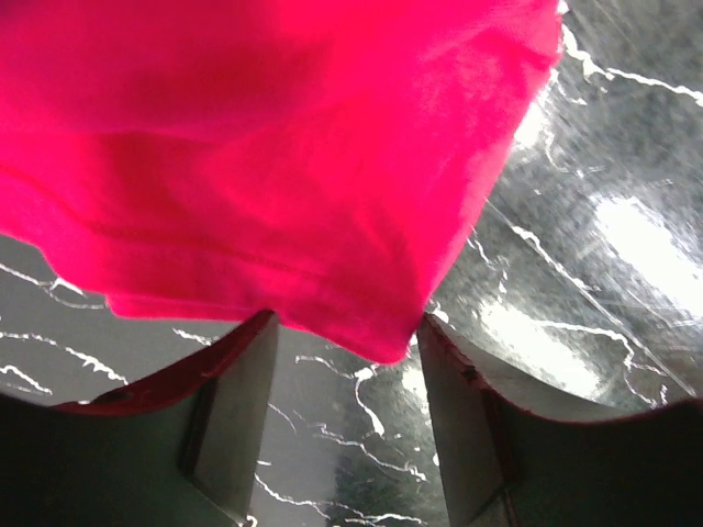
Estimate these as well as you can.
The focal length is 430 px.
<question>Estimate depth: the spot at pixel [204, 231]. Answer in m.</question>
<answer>Looking through the camera, the spot at pixel [204, 231] is about 0.126 m away.</answer>
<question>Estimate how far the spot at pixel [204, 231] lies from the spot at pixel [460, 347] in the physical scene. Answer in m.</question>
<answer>The distance of the spot at pixel [460, 347] from the spot at pixel [204, 231] is about 0.079 m.</answer>
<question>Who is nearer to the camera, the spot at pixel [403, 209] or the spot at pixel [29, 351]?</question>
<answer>Depth-wise, of the spot at pixel [403, 209] and the spot at pixel [29, 351], the nearer is the spot at pixel [403, 209].</answer>
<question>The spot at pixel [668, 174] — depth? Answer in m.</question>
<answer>The spot at pixel [668, 174] lies at roughly 0.131 m from the camera.</answer>
